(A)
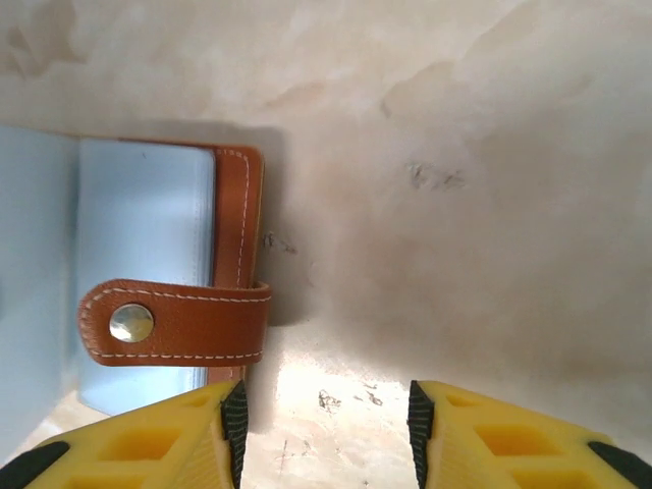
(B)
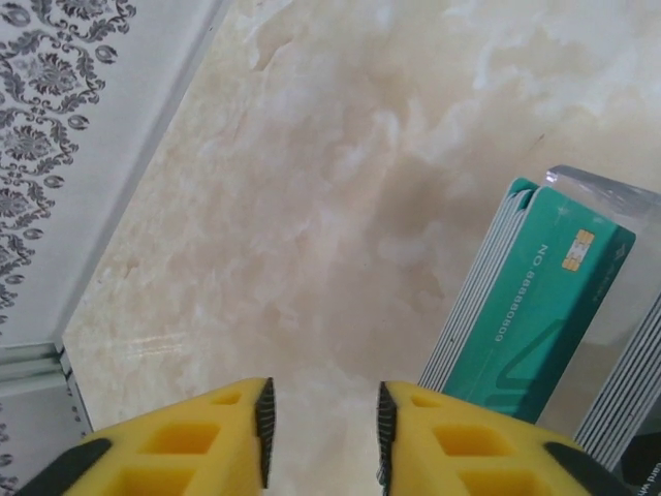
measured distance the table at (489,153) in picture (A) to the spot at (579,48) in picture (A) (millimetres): 31
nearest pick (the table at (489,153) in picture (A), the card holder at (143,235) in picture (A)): table
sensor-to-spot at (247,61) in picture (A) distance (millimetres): 128
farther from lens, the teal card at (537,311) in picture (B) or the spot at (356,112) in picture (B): spot at (356,112) in picture (B)
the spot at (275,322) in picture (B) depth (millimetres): 242
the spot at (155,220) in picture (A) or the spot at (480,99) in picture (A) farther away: spot at (155,220) in picture (A)
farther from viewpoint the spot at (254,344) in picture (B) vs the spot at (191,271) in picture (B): spot at (191,271) in picture (B)
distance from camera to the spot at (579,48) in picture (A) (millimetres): 97
